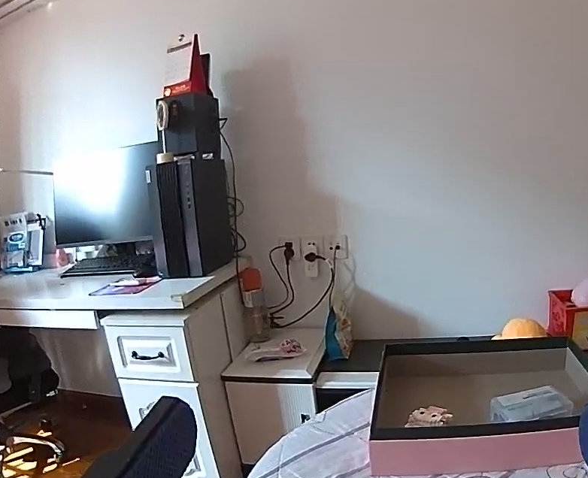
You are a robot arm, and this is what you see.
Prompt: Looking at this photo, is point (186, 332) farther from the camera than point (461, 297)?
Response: No.

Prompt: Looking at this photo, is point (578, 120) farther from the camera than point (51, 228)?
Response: No.

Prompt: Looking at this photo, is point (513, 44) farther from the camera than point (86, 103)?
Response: No.

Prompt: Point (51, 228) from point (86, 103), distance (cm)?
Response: 59 centimetres.

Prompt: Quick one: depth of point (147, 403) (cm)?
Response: 132 centimetres.

